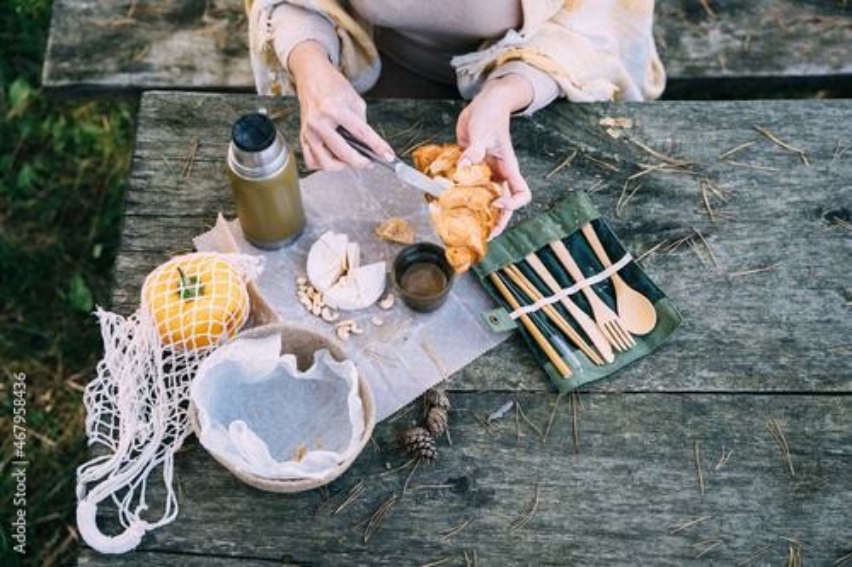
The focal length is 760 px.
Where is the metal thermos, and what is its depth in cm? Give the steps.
Position in the image: (264, 183)
Edges: (249, 114), (278, 247)
Apparent span = √((278 - 249)² + (247 - 114)²) = 136 px
Physical span ≈ 16.1 cm
Distance from the camera = focal length × physical span / apparent span = 760 × 16.1 / 136 = 90.0 cm
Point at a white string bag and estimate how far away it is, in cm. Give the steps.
Position in the image: (152, 387)
Edges: (91, 544), (207, 254)
Apparent span = √((207 - 91)² + (544 - 254)²) = 312 px
Physical span ≈ 37.5 cm
Distance from the camera = focal length × physical span / apparent span = 760 × 37.5 / 312 = 91.3 cm
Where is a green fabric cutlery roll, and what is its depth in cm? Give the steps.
Position in the image: (590, 266)
Edges: (515, 227), (641, 356)
Apparent span = √((641 - 515)² + (356 - 227)²) = 180 px
Physical span ≈ 24.4 cm
Distance from the camera = focal length × physical span / apparent span = 760 × 24.4 / 180 = 103.0 cm
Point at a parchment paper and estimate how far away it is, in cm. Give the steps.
Position in the image: (402, 326)
Edges: (222, 220), (457, 370)
Apparent span = √((457 - 222)² + (370 - 220)²) = 279 px
Physical span ≈ 36.6 cm
Distance from the camera = focal length × physical span / apparent span = 760 × 36.6 / 279 = 99.7 cm
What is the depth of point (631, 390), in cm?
96.4
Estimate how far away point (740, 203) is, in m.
1.062
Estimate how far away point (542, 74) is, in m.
1.064
